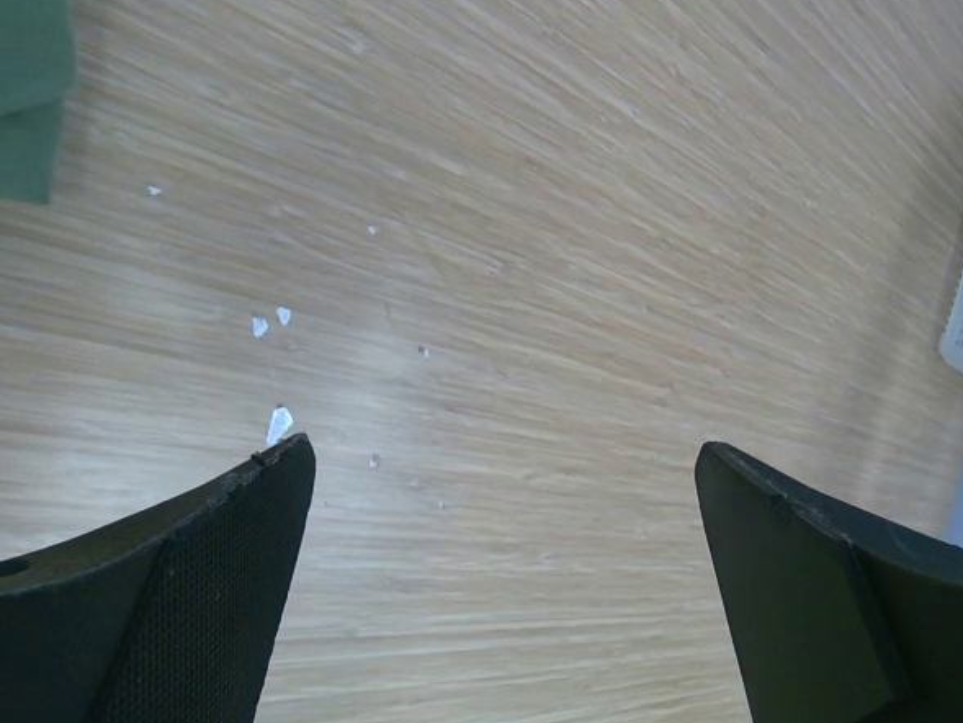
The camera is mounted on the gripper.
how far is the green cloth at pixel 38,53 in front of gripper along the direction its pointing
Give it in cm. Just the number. 9.8
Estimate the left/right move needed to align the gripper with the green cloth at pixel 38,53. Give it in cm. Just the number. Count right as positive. -12.9
